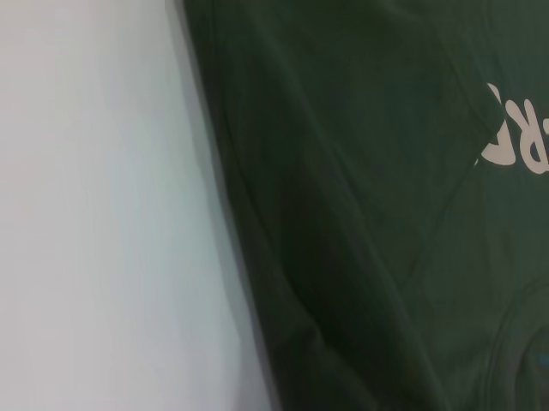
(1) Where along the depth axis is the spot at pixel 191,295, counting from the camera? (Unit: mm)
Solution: From where the picture was taken, the spot at pixel 191,295 is about 181 mm away.
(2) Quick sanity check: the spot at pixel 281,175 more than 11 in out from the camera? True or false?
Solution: false
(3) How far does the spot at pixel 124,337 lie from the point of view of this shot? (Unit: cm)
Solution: The spot at pixel 124,337 sits 16.5 cm from the camera.
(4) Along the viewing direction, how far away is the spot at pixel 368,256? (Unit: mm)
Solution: The z-distance from the camera to the spot at pixel 368,256 is 192 mm.
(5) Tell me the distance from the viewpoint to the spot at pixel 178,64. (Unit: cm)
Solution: The spot at pixel 178,64 sits 20.1 cm from the camera.
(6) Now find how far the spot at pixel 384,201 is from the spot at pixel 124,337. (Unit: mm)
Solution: The spot at pixel 384,201 lies at a distance from the spot at pixel 124,337 of about 134 mm.
